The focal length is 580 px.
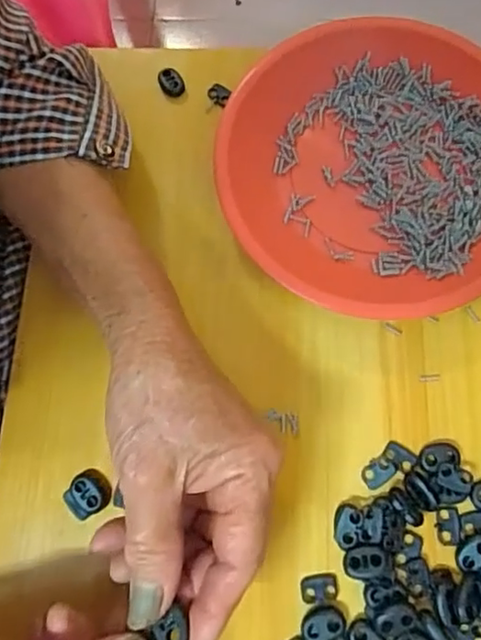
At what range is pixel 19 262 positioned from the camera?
368 mm

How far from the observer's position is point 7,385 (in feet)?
1.177

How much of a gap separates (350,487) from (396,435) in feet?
0.121

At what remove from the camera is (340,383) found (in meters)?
0.333

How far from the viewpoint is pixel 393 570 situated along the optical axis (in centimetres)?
30.7

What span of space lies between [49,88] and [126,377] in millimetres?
167

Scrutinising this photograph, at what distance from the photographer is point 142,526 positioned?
0.841 ft

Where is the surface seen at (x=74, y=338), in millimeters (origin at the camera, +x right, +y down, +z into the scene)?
(-93, 9, 343)

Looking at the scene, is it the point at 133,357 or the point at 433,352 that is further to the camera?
the point at 433,352

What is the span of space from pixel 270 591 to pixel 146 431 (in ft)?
0.413

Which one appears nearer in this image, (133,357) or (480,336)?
(133,357)

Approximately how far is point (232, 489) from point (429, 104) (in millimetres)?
264

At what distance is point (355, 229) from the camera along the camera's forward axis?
0.346 metres

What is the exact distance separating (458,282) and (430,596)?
16.0 centimetres

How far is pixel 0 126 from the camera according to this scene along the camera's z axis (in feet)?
0.995

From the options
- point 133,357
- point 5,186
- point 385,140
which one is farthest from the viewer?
point 385,140

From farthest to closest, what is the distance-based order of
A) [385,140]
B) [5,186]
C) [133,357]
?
1. [385,140]
2. [5,186]
3. [133,357]

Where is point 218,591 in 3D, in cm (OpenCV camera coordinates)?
(-0.8, 11.0, 25.7)

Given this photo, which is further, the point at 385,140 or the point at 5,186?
the point at 385,140

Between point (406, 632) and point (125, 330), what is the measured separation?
199 millimetres

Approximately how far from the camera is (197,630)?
260 millimetres

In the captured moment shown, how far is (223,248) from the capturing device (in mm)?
345

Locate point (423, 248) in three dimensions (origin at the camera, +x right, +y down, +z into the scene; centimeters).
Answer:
(11.0, -4.3, 33.6)
